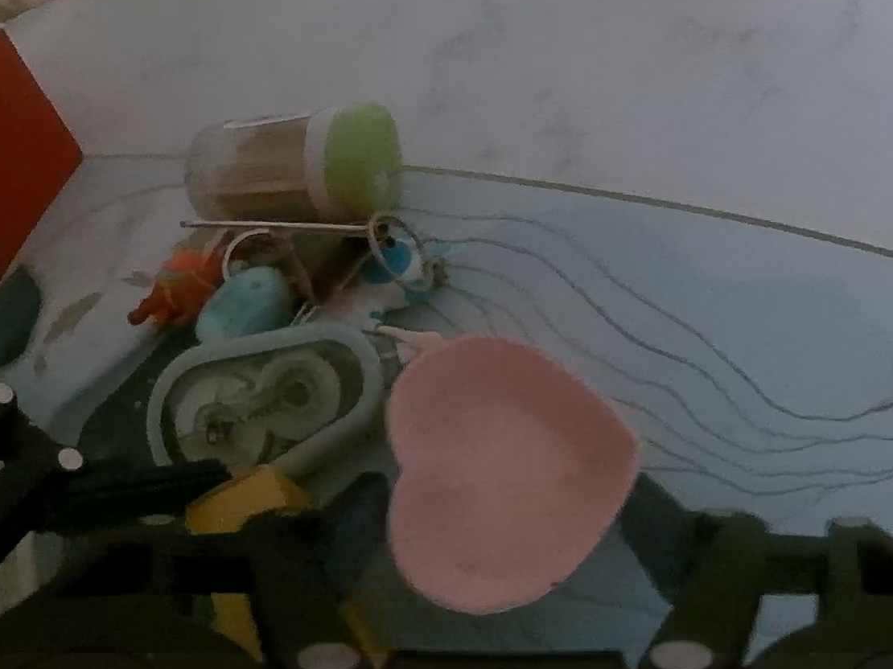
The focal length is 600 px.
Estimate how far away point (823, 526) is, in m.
0.15
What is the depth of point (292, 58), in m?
0.31
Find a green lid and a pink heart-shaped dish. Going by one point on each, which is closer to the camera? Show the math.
Green lid: at (363, 159), depth ≈ 19.6 cm
Pink heart-shaped dish: at (500, 474), depth ≈ 13.9 cm
Depths: 13.9 < 19.6
Closer to the camera: pink heart-shaped dish
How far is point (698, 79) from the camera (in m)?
0.26
